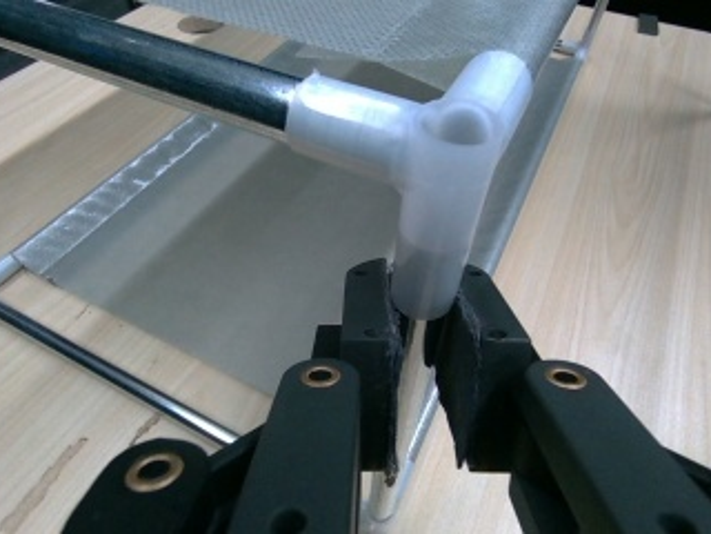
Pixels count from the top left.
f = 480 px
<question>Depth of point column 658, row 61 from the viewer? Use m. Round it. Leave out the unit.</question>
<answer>0.47</answer>
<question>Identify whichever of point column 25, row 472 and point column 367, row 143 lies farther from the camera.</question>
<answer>point column 25, row 472</answer>
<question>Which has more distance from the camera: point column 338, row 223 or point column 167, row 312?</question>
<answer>point column 338, row 223</answer>
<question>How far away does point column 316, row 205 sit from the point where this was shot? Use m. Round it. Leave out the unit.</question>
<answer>0.34</answer>
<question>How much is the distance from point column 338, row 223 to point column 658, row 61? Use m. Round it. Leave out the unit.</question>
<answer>0.39</answer>
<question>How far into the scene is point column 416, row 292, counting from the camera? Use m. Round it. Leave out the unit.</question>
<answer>0.09</answer>
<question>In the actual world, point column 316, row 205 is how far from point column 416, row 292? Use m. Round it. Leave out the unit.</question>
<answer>0.26</answer>
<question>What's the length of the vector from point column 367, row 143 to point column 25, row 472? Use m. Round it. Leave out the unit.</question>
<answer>0.25</answer>
